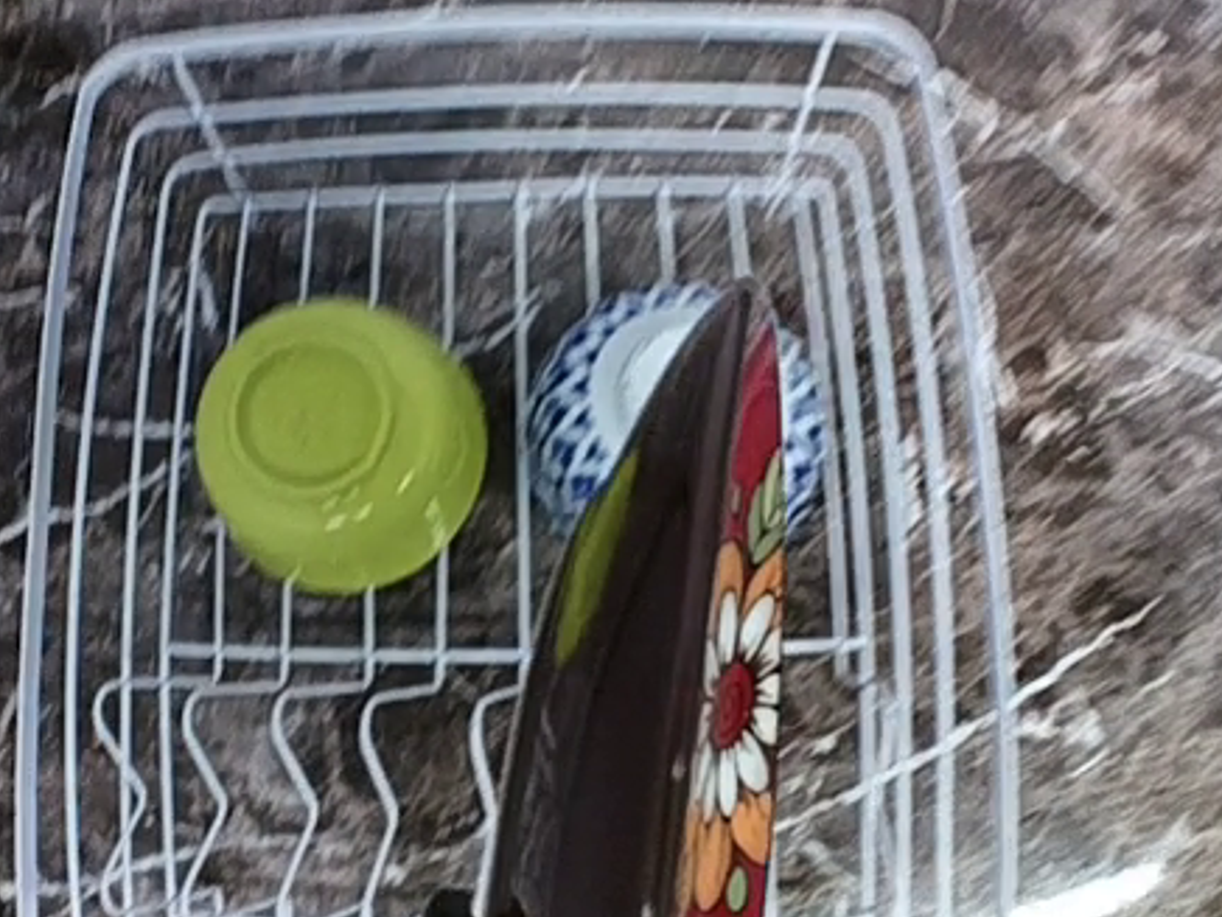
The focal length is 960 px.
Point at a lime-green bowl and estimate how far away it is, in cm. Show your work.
Pixel: (337, 447)
Endpoints: (207, 382), (465, 511)
Size in pixels = √((465 − 207)² + (511 − 382)²) = 288 px
True size ≈ 10.4 cm
Depth = focal length × true size / size in pixels = 960 × 10.4 / 288 = 34.7 cm
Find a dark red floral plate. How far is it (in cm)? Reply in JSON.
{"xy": [632, 859], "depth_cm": 6.3}
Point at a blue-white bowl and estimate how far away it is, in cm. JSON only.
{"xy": [592, 385], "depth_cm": 32.7}
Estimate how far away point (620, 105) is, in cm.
43.3
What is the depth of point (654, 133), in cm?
42.9
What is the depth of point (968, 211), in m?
0.413
